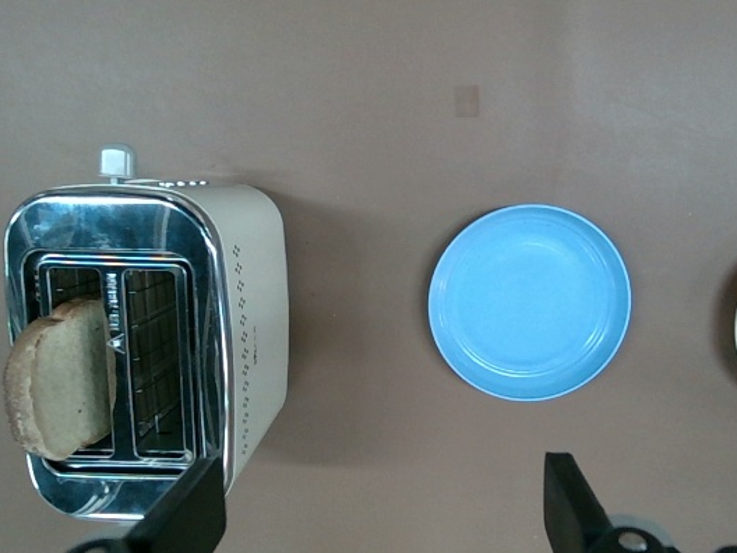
please estimate depth for the slice at x=62, y=365
In this image, the depth of the slice at x=62, y=365 is roughly 359mm.
How much left-right adjustment before the fingers are lined up with the toaster at x=183, y=260?
The horizontal offset in the image from the tool tip to the toaster at x=183, y=260 is 150mm left.
Give the along-axis distance from the fingertip plane to the toaster at x=183, y=260.
The gripper's remaining advance to be level with the toaster at x=183, y=260 is 202mm.
